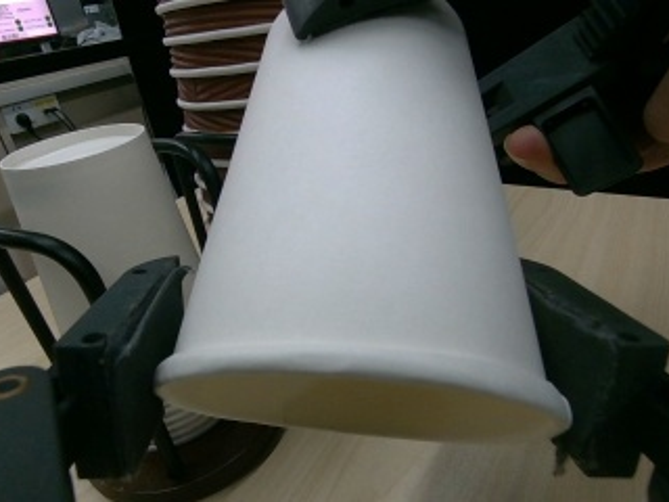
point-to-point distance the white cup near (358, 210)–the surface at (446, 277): 15mm
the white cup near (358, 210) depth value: 65mm
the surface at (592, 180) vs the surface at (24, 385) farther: the surface at (592, 180)
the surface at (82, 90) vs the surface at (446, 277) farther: the surface at (82, 90)
